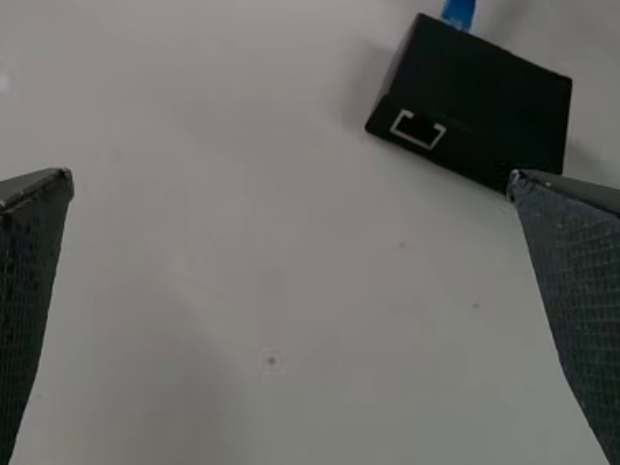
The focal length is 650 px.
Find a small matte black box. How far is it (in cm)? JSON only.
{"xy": [470, 106], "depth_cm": 19.7}
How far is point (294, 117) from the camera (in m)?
0.204
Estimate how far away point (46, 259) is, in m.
0.091
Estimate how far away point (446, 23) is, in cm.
21.7
